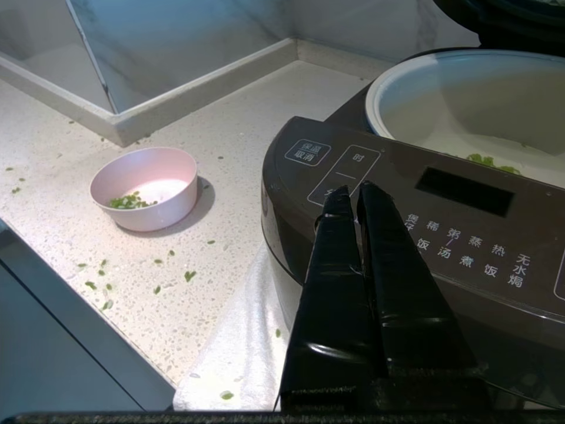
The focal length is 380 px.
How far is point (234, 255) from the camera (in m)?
0.407
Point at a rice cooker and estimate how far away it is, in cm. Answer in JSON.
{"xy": [531, 149], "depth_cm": 40.5}
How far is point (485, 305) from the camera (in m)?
0.137
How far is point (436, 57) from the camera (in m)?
0.362
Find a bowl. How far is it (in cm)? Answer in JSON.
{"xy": [155, 171], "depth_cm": 48.9}
